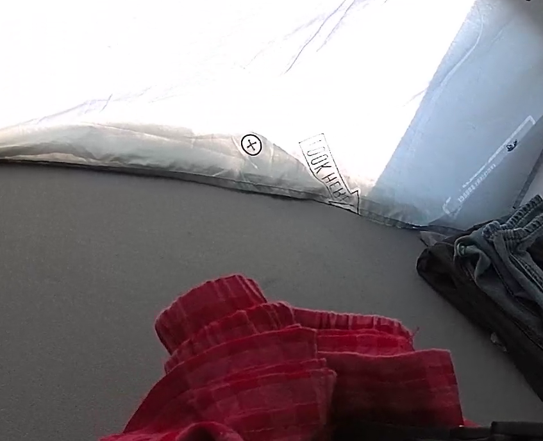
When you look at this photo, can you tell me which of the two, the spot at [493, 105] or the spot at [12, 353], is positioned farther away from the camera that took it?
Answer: The spot at [493, 105]
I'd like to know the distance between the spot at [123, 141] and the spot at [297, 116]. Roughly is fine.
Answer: 228 millimeters
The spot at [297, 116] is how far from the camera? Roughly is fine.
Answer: 638 millimeters
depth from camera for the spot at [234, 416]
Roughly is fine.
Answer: 126 millimeters
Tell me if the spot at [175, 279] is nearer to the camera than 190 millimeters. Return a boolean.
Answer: False
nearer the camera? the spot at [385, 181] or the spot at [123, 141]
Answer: The spot at [123, 141]
